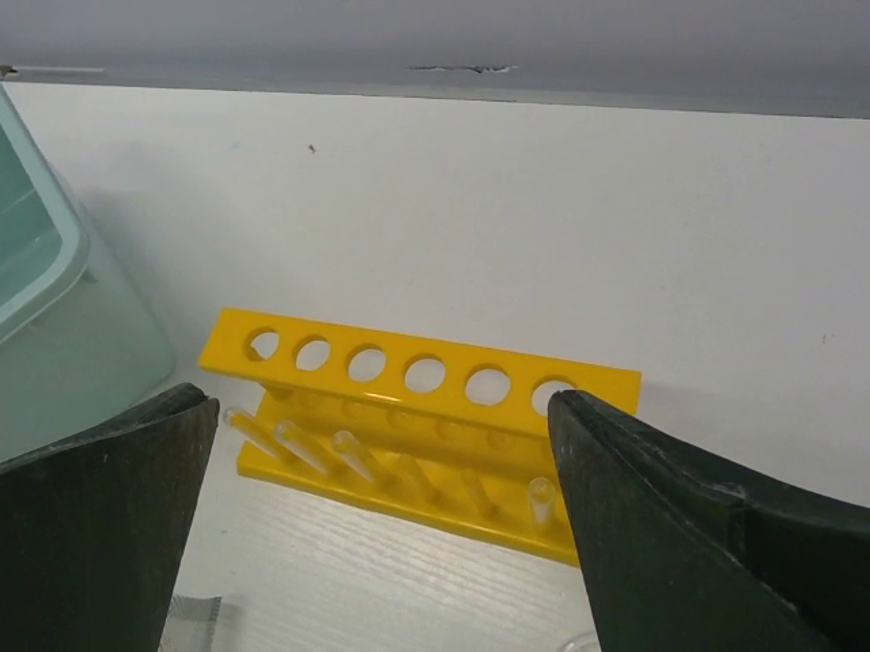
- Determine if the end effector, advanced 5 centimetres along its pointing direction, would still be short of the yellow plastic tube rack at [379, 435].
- Yes
